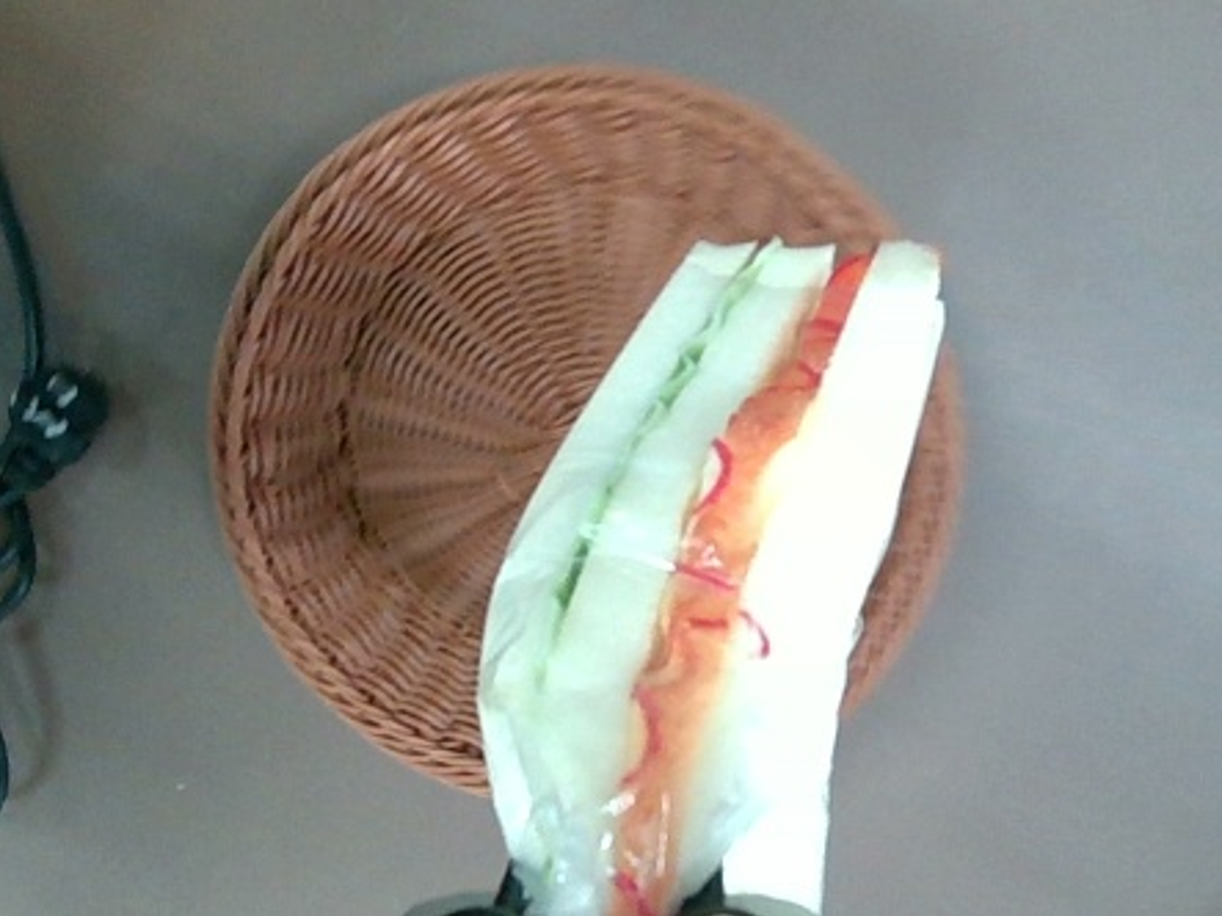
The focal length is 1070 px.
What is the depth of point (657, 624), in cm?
13.7
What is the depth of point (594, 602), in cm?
14.0
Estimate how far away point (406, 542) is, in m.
0.468
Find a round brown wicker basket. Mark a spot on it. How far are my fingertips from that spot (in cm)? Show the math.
Where the fingertips would meet: at (631, 842), depth ~ 16.3 cm
Round brown wicker basket: at (456, 277), depth ~ 44.6 cm
Ahead = object depth - fingertip depth = 44.6 - 16.3 = 28.3 cm
Right of the fingertips ~ -9.4 cm
Down from the fingertips ~ -14.5 cm
Distance = sqrt(ahead**2 + right**2 + down**2) = sqrt(28.3**2 + (-9.4)**2 + (-14.5)**2) = 33.2 cm
